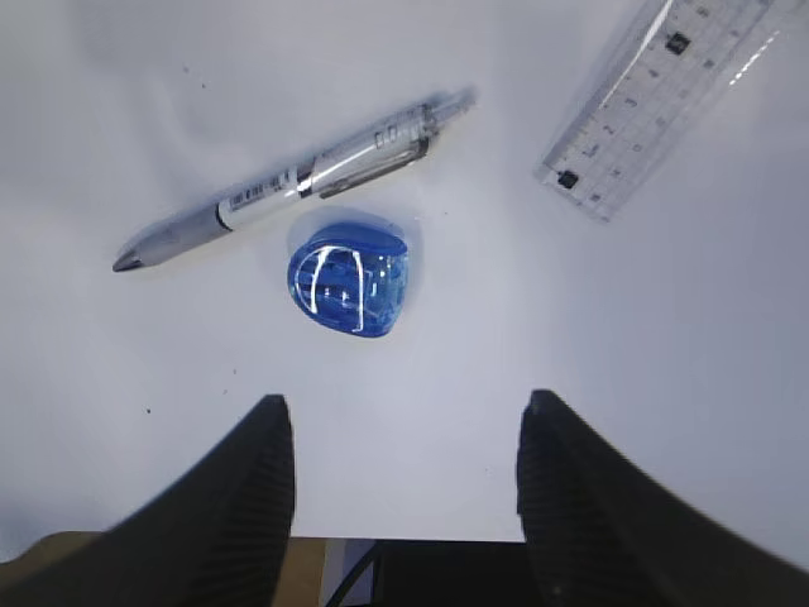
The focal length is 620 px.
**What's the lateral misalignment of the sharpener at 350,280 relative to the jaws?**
left by 1.5 cm

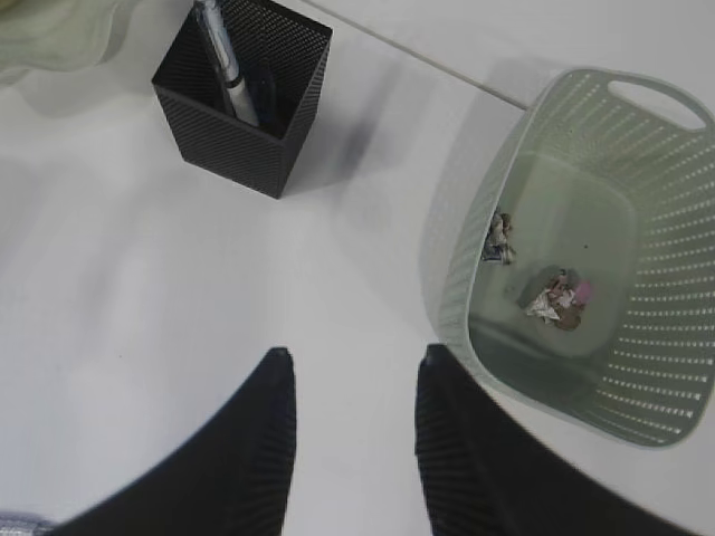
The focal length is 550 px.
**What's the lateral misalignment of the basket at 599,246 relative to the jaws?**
right by 18.8 cm

